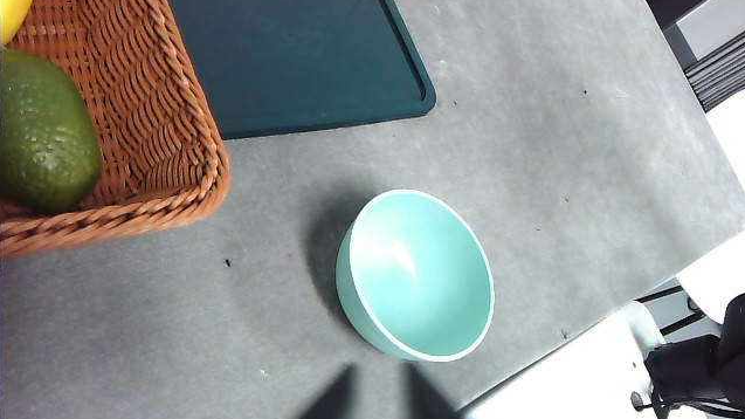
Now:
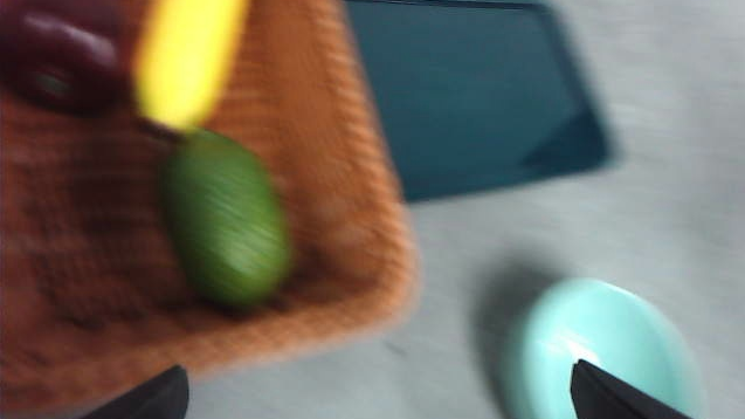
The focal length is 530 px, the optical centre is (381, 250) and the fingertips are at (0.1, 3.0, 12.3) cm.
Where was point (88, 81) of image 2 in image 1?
out of view
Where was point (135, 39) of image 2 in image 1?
out of view
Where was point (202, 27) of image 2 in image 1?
out of view
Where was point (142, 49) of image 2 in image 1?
out of view
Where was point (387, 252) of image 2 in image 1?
[204, 158]
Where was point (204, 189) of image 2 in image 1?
[7, 94]
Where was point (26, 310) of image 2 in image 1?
out of view
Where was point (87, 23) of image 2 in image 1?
out of view
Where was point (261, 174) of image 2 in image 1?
[69, 86]
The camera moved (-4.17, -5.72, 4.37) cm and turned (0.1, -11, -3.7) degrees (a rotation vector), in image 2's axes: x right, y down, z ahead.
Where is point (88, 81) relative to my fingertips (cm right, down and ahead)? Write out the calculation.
Same point in image 1: out of view, so can't triangulate
Depth ≈ 24.3 cm
Right of the camera = (x − centre x) × depth / focal length = (88 − 381) × 24.3 / 530 = -13.4 cm
Down from the camera = (y − centre y) × depth / focal length = (81 − 250) × 24.3 / 530 = -7.7 cm
From the fingertips = (right, down, depth) − fingertips = (-13.4, -7.7, 24.3) − (0.1, 3.0, 12.3) = (-13.5, -10.7, 12.0) cm
Would closing now pinch that exact spot? no
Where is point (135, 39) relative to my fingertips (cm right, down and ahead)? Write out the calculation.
Same point in image 1: out of view, so can't triangulate
Depth ≈ 26.3 cm
Right of the camera = (x − centre x) × depth / focal length = (135 − 381) × 26.3 / 530 = -12.2 cm
Down from the camera = (y − centre y) × depth / focal length = (39 − 250) × 26.3 / 530 = -10.5 cm
From the fingertips = (right, down, depth) − fingertips = (-12.2, -10.5, 26.3) − (0.1, 3.0, 12.3) = (-12.3, -13.5, 14.0) cm
Would closing now pinch that exact spot? no
